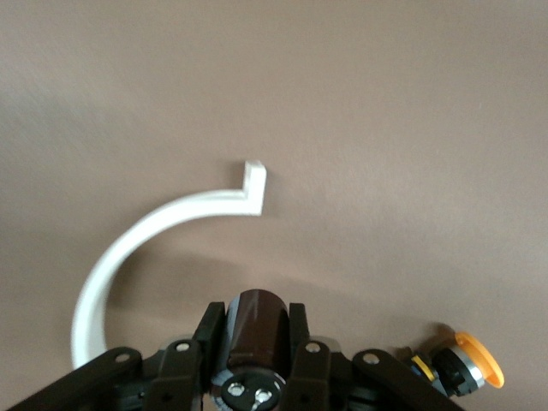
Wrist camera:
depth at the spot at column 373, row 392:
4.0 in
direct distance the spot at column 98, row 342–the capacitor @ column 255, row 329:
4.1 in
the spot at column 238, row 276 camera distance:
8.0 in
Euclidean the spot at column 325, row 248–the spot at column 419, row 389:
4.7 in
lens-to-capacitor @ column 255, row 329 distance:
4.8 in
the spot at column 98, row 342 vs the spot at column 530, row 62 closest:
the spot at column 98, row 342
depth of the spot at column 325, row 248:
8.3 in
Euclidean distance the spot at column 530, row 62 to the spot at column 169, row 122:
9.5 in
